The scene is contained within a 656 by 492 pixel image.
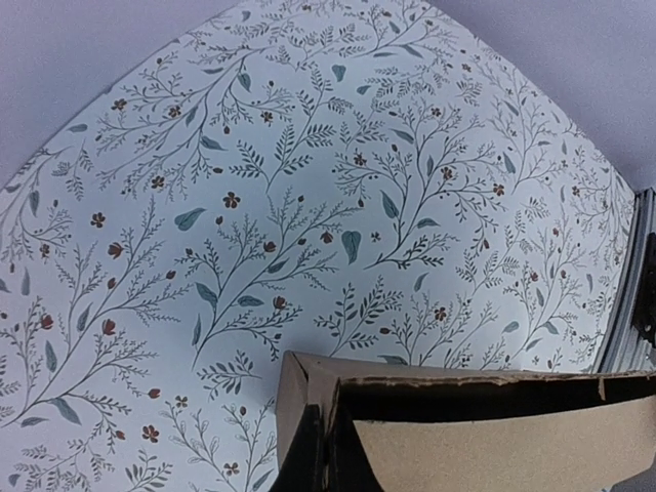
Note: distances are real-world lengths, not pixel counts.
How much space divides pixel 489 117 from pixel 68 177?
537mm

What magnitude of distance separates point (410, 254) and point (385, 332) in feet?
0.274

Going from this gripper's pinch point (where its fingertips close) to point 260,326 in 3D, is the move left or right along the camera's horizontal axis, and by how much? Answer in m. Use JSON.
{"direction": "left", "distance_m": 0.058}

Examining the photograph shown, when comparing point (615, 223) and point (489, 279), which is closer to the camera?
point (489, 279)

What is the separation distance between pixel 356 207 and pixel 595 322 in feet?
1.200

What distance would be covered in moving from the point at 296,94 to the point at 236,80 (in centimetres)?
7.6

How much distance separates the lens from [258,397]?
0.932ft

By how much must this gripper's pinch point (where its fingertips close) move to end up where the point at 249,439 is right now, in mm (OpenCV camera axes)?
(-67, 123, 178)

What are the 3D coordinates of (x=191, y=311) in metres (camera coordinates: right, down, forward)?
(-0.121, 0.064, 0.296)

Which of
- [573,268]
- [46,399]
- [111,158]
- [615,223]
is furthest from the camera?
[615,223]

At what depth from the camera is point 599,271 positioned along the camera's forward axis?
1.295 ft

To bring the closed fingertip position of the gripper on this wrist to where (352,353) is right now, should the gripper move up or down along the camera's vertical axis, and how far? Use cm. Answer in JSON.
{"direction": "down", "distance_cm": 5.1}

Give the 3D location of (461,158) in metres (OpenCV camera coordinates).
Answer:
(0.168, -0.101, 0.399)

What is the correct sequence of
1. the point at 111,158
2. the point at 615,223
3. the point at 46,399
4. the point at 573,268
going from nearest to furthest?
the point at 46,399 → the point at 111,158 → the point at 573,268 → the point at 615,223

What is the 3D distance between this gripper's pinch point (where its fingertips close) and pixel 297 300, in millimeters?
224

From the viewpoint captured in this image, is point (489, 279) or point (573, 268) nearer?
point (489, 279)

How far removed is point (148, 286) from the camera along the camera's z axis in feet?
0.966

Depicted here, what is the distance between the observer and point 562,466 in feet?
0.409

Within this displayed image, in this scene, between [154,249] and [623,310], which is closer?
[154,249]

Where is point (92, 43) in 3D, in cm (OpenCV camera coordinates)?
(-25.5, -21.6, 28.3)

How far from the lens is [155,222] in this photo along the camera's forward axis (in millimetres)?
313

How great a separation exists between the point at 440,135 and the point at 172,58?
35.2 cm

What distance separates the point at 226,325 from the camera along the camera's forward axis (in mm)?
298

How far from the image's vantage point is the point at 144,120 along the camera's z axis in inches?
13.49

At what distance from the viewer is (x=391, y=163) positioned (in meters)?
0.377

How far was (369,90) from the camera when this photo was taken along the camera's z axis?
405mm

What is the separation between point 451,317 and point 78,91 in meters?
0.488
